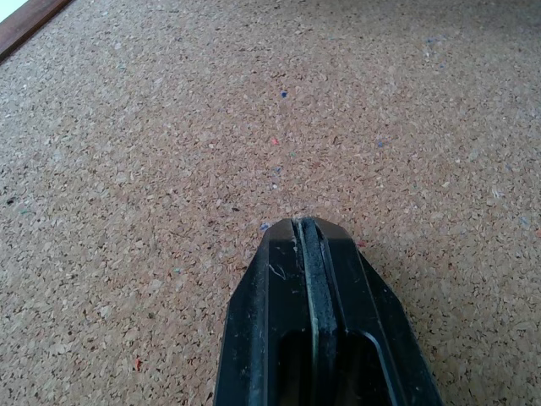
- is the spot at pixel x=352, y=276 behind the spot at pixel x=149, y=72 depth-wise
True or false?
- False.
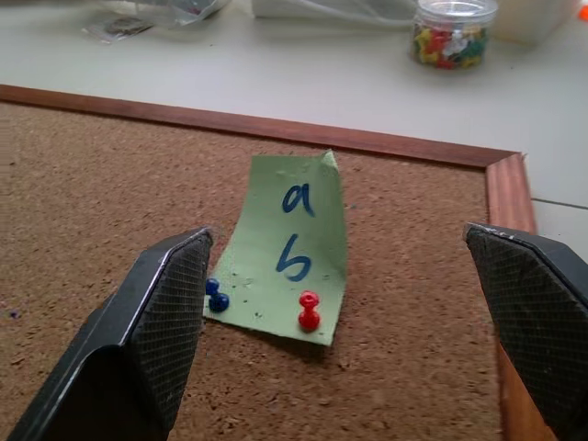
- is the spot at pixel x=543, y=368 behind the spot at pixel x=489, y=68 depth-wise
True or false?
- False.
